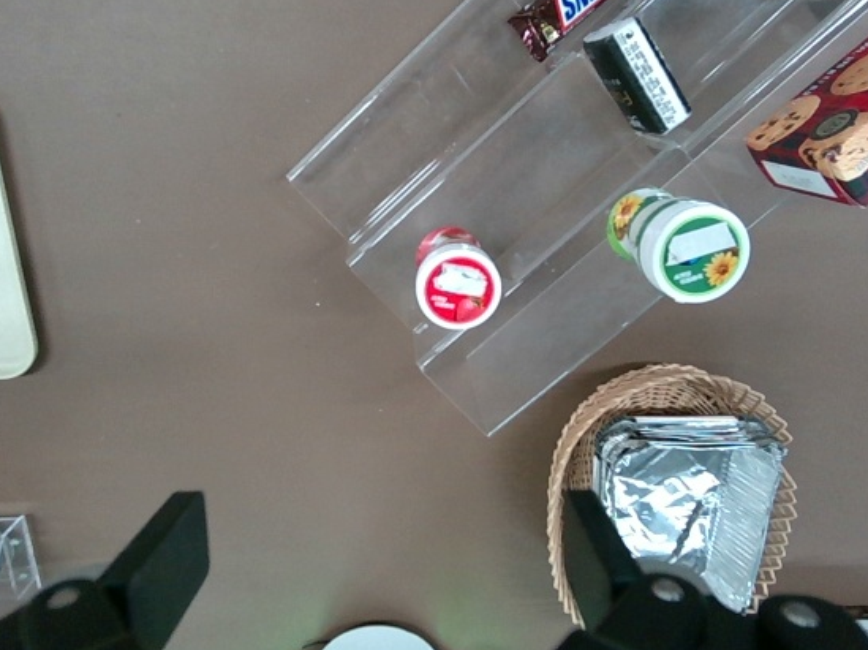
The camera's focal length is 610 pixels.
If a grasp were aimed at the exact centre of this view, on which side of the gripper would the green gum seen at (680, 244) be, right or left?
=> right
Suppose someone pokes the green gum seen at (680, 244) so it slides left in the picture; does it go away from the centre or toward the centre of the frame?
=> toward the centre
